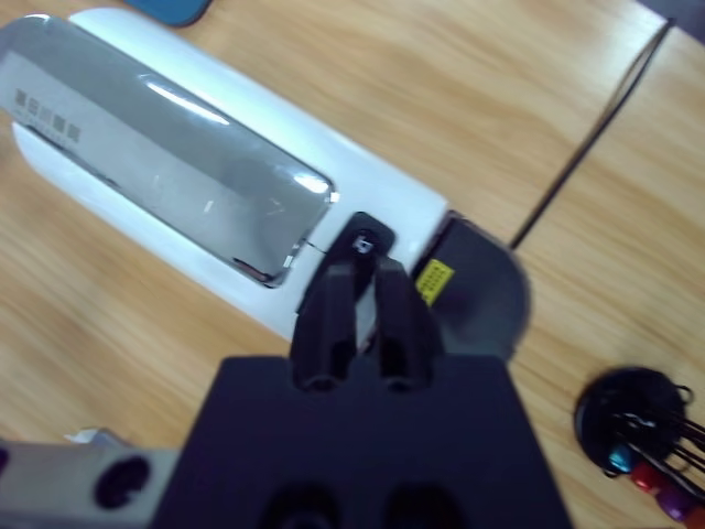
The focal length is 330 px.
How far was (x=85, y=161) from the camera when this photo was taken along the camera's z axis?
0.447 feet

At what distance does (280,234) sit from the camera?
0.414 ft

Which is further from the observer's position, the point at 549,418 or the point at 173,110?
the point at 549,418

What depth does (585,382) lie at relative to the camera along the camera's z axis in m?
0.334

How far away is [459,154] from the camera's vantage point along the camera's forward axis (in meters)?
0.333

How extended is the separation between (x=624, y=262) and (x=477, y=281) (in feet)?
0.826

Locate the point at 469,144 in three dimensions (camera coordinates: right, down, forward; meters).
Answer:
(0.109, -0.137, 0.332)

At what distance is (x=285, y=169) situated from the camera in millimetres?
127

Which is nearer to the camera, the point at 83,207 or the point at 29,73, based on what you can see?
the point at 29,73

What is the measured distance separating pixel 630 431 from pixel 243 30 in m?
0.570

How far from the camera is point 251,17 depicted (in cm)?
34.4

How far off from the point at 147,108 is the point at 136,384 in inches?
13.98

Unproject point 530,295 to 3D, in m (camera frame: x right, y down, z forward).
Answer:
(0.088, 0.008, 0.171)

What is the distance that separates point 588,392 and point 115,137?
41.9cm

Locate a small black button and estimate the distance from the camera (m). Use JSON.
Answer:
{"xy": [364, 241], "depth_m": 0.124}

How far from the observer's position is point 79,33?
0.134 meters

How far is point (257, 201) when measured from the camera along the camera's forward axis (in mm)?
126

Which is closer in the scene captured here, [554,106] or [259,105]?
[259,105]
